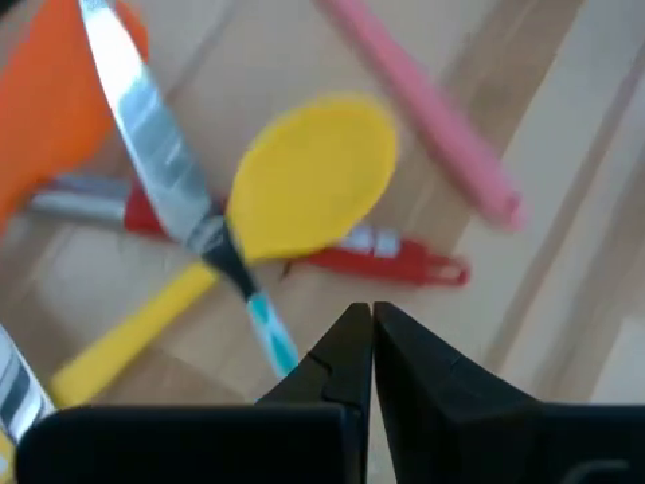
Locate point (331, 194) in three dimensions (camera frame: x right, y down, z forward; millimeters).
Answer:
(3, -16, 148)

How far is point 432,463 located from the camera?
62 mm

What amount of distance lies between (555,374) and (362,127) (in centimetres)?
13.7

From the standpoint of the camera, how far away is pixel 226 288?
0.559ft

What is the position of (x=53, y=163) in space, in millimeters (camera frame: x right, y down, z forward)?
(-87, -25, 142)

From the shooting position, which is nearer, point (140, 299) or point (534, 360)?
point (140, 299)

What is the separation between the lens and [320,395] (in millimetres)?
61

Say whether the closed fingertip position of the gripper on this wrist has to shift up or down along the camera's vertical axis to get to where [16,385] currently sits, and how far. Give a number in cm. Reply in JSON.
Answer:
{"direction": "down", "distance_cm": 2.4}

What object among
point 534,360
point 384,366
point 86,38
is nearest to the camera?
point 384,366

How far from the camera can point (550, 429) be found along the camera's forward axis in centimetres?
3.4

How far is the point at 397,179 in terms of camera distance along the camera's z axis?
0.19 meters

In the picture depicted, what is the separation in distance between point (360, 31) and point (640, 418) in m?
0.19

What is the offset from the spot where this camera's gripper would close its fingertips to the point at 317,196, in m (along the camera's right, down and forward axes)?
(-0.014, -0.035, 0.039)

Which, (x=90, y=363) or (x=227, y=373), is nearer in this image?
(x=90, y=363)

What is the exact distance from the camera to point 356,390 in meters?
0.06

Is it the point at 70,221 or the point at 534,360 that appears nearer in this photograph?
the point at 70,221

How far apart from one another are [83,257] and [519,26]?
0.705 ft

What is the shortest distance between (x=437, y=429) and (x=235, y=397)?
12.3 cm

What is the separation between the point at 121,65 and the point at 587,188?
0.652 ft

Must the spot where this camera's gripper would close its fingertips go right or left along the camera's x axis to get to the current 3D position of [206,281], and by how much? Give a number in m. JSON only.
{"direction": "left", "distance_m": 0.052}

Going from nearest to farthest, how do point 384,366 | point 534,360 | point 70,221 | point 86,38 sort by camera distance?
point 384,366 < point 86,38 < point 70,221 < point 534,360

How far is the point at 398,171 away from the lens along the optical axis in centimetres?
18.6

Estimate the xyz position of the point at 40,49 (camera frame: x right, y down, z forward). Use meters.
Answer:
(-0.088, -0.060, 0.138)

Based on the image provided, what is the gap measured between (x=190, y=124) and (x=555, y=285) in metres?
0.17

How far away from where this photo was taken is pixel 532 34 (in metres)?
0.20

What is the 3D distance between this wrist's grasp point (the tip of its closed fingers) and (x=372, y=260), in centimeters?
5.6

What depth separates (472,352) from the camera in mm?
183
